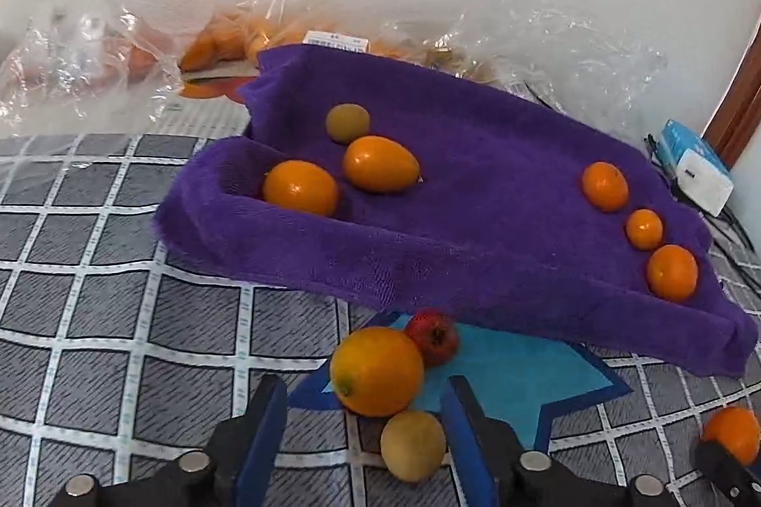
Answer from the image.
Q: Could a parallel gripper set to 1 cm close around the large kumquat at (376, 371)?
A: No.
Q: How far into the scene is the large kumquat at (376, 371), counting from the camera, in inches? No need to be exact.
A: 5 in.
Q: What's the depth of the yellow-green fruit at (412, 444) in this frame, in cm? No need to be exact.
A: 12 cm.
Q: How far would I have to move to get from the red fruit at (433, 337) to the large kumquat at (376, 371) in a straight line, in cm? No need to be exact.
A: 3 cm.
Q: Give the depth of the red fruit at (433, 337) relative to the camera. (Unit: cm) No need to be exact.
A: 15 cm.
